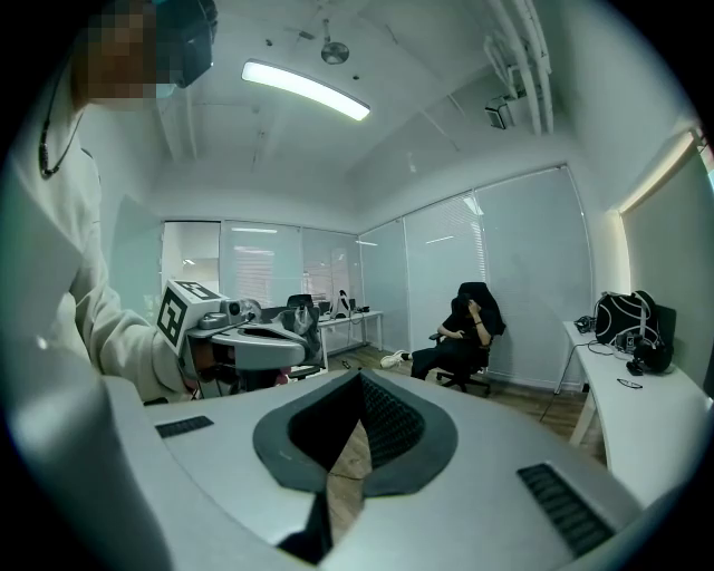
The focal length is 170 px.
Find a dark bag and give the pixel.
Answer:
(629, 321)

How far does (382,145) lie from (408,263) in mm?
2284

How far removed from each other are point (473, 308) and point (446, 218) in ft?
4.28

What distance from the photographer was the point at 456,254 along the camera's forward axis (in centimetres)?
194.2

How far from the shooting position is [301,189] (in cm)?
252.9

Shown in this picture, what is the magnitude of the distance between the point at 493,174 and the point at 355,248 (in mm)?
2552

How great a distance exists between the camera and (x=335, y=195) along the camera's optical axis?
9.645 feet

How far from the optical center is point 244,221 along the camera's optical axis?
6.607 feet

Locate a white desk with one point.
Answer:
(642,402)

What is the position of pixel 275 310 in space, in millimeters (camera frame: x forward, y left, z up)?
(2202, 1257, -312)

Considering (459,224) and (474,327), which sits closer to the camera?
(474,327)

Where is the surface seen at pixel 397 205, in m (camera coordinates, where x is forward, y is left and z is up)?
(2.548, -0.565, 1.367)

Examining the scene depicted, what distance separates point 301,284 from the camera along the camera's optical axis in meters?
2.60

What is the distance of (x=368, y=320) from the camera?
3.25 meters

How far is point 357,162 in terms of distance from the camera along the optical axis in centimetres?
282.8

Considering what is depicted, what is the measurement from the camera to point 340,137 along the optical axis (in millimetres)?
2140

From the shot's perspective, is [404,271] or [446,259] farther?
[404,271]

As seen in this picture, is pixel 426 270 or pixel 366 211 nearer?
pixel 426 270

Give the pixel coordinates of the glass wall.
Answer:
[524, 279]

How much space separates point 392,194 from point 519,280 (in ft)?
7.44
